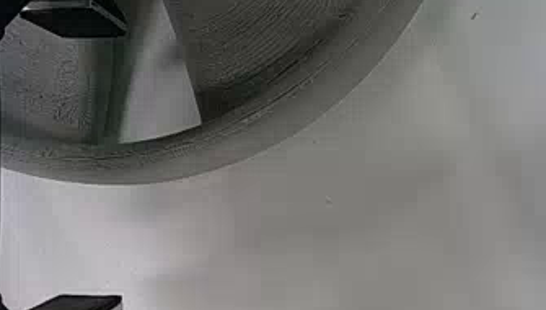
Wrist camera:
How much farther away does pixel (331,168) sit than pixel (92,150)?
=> approx. 3.0 centimeters
